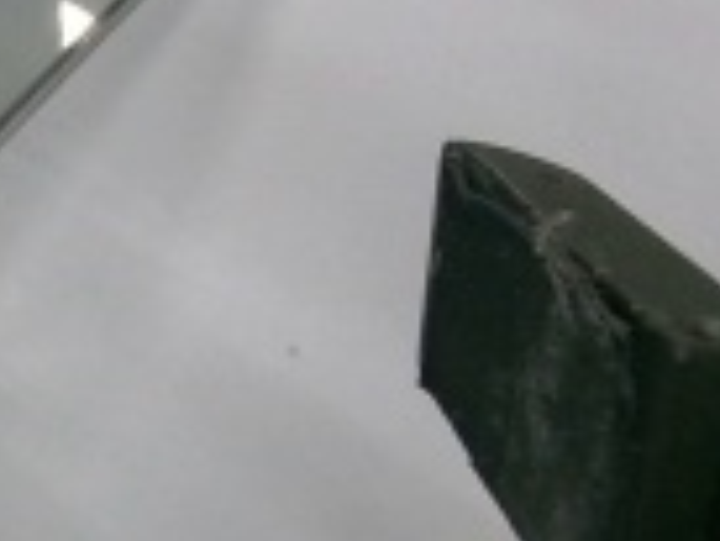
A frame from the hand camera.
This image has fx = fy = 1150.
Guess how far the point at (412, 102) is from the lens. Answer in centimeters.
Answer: 18.9 centimeters.
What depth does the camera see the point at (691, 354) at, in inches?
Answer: 2.9 inches.
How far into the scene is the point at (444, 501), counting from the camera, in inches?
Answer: 6.7 inches.
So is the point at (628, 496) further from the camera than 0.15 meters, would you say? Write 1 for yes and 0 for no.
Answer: 0
